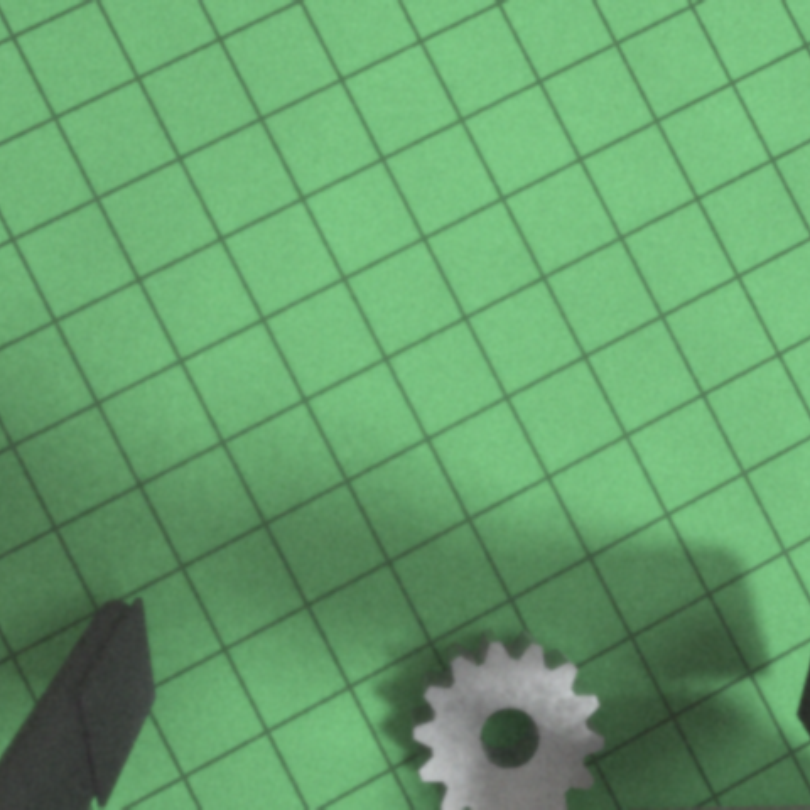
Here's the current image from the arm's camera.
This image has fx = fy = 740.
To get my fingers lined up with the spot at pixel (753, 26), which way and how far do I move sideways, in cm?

4.8 cm right

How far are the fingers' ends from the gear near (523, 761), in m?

Roughly 0.018 m

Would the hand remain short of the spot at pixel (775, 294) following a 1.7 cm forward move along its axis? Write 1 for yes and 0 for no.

1

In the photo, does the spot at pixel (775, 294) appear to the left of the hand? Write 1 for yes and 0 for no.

0

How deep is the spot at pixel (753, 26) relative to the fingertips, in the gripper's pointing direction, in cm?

Roughly 5.1 cm

